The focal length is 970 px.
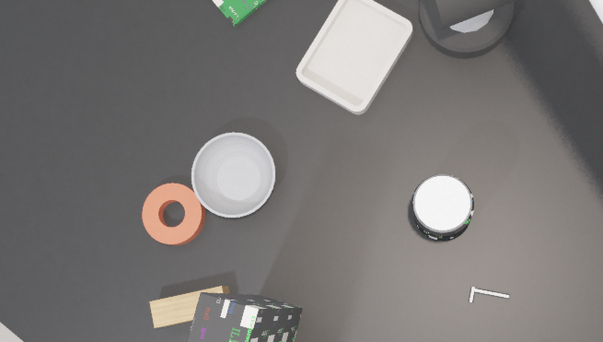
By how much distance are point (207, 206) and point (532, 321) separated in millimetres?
380

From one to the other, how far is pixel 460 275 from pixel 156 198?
0.357 m

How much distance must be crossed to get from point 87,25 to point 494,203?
1.741ft

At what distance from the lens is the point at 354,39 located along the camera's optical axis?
1.132m

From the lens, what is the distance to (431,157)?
1.104m

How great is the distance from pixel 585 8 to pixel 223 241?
1.597 ft

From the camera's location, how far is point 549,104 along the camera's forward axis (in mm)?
1094

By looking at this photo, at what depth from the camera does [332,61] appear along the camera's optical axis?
3.714ft

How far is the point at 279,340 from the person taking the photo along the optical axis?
991 mm

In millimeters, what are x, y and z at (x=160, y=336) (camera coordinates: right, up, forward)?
(-163, -192, 1120)

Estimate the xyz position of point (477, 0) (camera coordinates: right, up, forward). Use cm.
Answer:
(17.3, 16.8, 96.6)

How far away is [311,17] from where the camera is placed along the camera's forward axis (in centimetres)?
114.6

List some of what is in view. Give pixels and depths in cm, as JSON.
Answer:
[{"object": "tray", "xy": [354, 52], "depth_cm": 113.0}, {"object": "jar", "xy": [442, 206], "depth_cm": 98.4}, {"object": "bowl", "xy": [233, 174], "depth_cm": 113.0}]

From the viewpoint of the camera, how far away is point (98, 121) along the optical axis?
1166 millimetres

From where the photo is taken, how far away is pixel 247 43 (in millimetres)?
1153

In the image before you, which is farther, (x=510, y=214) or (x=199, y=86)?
(x=199, y=86)
